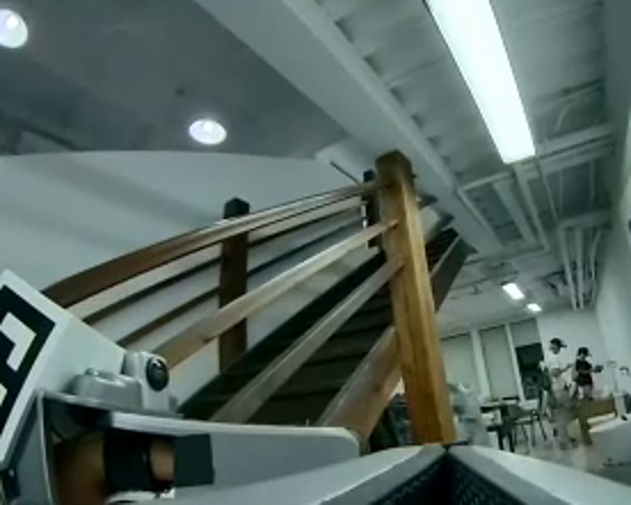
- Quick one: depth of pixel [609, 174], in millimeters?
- Its depth is about 1917 millimeters.
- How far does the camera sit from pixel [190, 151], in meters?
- It's 2.779 meters away.
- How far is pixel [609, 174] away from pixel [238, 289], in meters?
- I get 2.967 meters.
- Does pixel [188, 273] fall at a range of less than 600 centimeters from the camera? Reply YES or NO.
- YES
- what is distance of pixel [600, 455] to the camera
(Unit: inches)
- Somewhere near 111.7 inches.
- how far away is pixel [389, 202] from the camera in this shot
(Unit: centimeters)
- Roughly 182.6 centimeters from the viewpoint.
